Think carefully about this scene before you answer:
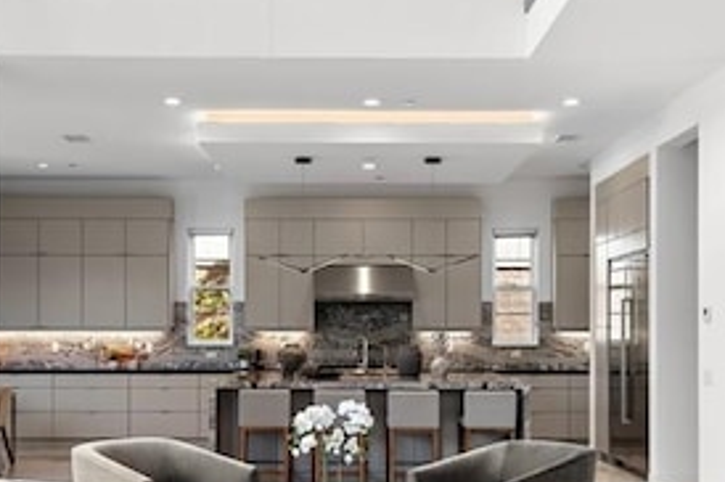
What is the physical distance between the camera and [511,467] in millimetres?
5795

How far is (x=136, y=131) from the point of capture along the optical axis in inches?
374

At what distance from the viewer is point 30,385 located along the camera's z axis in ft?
38.3

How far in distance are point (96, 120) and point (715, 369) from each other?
16.2 ft

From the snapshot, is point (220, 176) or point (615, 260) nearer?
point (615, 260)

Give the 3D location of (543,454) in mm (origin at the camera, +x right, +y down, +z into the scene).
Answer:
(900, 1059, 5700)

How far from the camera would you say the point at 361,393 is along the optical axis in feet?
31.0

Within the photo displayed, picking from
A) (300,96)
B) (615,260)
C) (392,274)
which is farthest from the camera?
(392,274)

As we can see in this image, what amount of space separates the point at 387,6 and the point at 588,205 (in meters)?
5.48

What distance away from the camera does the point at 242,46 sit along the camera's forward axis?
7.12 metres

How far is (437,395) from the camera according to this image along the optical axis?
931 cm

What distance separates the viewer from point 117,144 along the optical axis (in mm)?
10097

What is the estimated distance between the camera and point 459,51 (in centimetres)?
718

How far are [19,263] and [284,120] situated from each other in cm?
405

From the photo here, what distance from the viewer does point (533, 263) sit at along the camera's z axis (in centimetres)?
1232

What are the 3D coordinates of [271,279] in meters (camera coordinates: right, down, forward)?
(-0.94, 0.40, 11.98)

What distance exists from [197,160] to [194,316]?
6.56ft

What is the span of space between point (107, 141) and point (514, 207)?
14.6 ft

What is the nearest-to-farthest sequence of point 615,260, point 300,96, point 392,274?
point 300,96 → point 615,260 → point 392,274

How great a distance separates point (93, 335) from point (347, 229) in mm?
2982

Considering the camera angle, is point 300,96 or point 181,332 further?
point 181,332

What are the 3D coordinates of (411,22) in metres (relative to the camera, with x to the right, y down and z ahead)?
(0.29, -1.30, 7.14)

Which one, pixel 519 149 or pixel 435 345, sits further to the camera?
pixel 435 345
